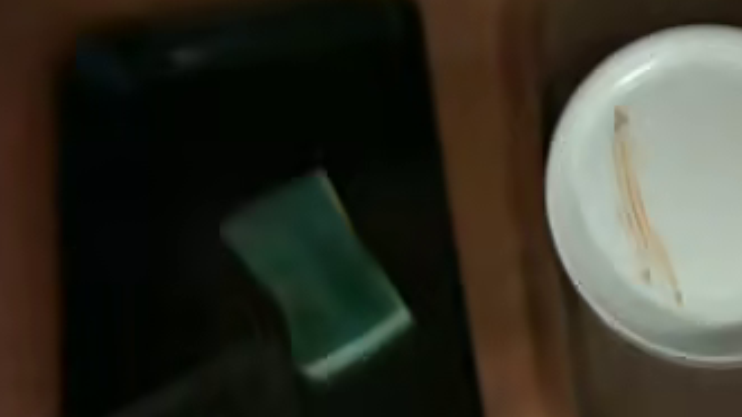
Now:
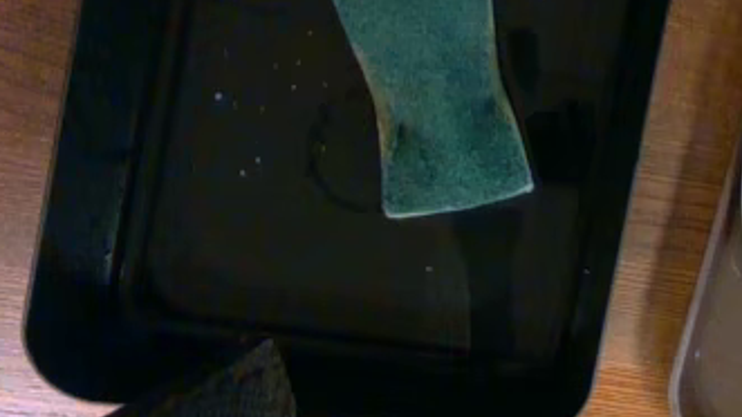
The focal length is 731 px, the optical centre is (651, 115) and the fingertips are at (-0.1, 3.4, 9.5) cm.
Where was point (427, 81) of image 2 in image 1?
[304, 268]
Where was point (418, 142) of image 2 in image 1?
[310, 313]
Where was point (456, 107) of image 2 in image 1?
[329, 279]
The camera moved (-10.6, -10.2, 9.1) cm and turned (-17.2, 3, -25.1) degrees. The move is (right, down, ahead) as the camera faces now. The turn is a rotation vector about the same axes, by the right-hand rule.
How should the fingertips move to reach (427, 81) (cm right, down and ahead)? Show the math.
Same point in image 1: (304, 268)
Lens distortion: small
With the camera's turn undone = (304, 268) rotated by (17.2, -3, 25.1) degrees = (266, -123)
Disparity in y = -123 - 81 = -204 px
Pixels from centre = -123 - 115 = -238 px
Depth = (focal length · move down - pixels from centre · move ahead) / disparity = (731 · (-10.2) - (-238) · 9.1) / (-204) = (-7456.2 - (-2165.8)) / (-204) = -5290.4 / (-204) = 25.9 cm
Right of the camera = (x - centre x) · depth / focal length = (427 - 651) · 25.9 / 731 = -7.9 cm
Down from the camera = (y - centre y) · depth / focal length = (81 - 115) · 25.9 / 731 = -1.2 cm
Offset = (right, down, depth) - fingertips = (-7.9, -1.2, 25.9) - (-0.1, 3.4, 9.5) = (-7.8, -4.6, 16.4) cm
Is that point where the fingertips would close? no
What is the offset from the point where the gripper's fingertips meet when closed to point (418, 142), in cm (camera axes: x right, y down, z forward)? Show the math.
Same point in image 1: (310, 313)
Lens distortion: small
With the camera's turn undone = (310, 313) rotated by (17.2, -3, 25.1) degrees = (259, -76)
Disparity in y = -76 - 142 = -218 px
Pixels from centre = -76 - 115 = -191 px
Depth = (focal length · move down - pixels from centre · move ahead) / disparity = (731 · (-10.2) - (-191) · 9.1) / (-218) = (-7456.2 - (-1738.1)) / (-218) = -5718.1 / (-218) = 26.2 cm
Right of the camera = (x - centre x) · depth / focal length = (418 - 651) · 26.2 / 731 = -8.4 cm
Down from the camera = (y - centre y) · depth / focal length = (142 - 115) · 26.2 / 731 = 1.0 cm
Offset = (right, down, depth) - fingertips = (-8.4, 1.0, 26.2) - (-0.1, 3.4, 9.5) = (-8.3, -2.4, 16.7) cm
Is that point where the fingertips would close? no
